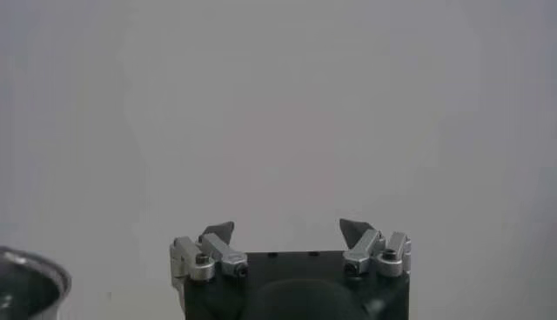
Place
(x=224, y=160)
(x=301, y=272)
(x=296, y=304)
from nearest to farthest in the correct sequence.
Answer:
(x=296, y=304)
(x=301, y=272)
(x=224, y=160)

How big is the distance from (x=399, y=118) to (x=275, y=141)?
0.202 meters

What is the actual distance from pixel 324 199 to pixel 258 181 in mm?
106

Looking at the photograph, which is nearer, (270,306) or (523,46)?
(270,306)

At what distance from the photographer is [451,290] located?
0.418 metres

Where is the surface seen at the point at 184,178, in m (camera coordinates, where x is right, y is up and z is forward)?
(-0.146, -0.021, 0.439)

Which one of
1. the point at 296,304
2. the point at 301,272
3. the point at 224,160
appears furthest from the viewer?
the point at 224,160

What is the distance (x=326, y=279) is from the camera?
0.137 metres

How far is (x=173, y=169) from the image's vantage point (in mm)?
437

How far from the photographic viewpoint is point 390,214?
1.451 feet

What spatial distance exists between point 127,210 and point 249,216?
0.188 meters

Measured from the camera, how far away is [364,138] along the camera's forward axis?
457mm

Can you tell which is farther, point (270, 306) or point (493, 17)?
point (493, 17)

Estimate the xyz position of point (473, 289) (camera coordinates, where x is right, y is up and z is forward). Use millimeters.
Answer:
(283, -182, 417)

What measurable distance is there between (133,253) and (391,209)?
407 mm

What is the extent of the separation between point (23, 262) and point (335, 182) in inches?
15.17

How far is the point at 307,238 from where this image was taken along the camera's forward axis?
0.447 m

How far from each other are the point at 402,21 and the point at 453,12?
0.084m

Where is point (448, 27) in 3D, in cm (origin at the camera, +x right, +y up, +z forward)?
(27.1, 22.3, 45.8)

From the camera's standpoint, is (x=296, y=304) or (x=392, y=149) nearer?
(x=296, y=304)

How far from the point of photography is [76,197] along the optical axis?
1.434ft

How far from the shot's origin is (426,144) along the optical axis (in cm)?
45.3

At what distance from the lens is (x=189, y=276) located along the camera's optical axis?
0.145 meters
